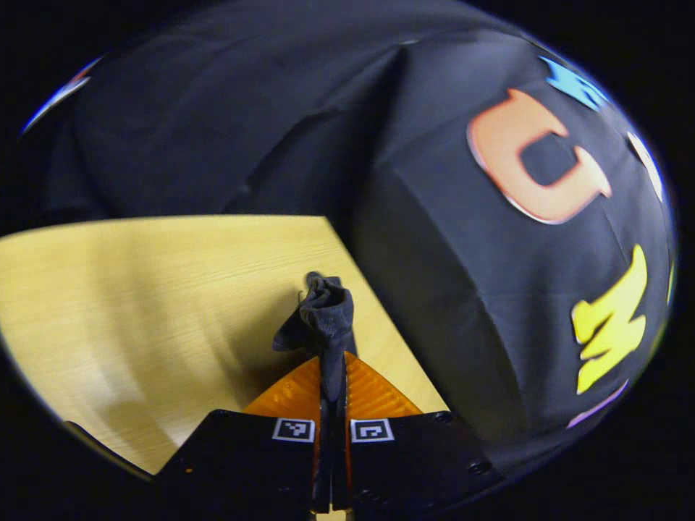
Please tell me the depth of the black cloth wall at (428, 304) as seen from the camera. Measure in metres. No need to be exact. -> 0.42
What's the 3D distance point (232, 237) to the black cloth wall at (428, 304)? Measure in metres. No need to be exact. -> 0.37
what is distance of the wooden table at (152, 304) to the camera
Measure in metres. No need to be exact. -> 0.15
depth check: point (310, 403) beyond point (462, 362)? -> no
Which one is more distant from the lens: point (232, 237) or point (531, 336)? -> point (531, 336)
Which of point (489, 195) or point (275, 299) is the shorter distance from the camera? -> point (275, 299)
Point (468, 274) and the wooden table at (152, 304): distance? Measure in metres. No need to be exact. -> 0.45
